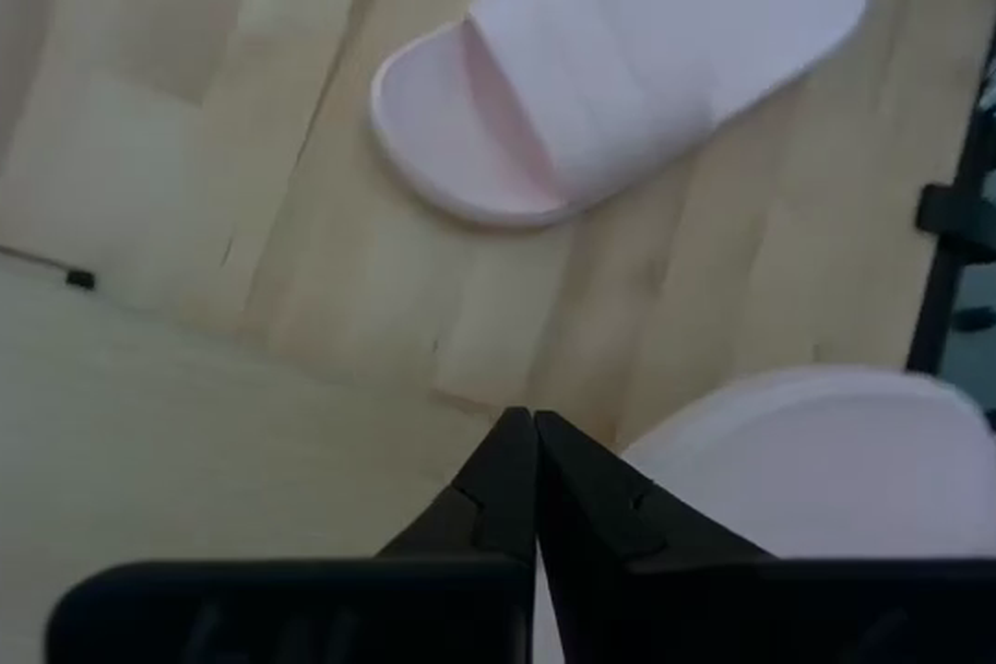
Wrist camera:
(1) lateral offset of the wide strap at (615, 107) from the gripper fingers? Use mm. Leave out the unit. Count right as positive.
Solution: +46
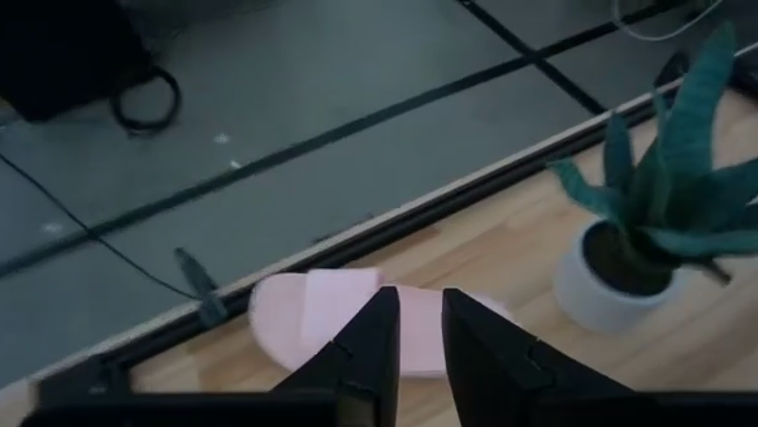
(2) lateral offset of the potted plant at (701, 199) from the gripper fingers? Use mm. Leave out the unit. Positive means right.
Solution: +221
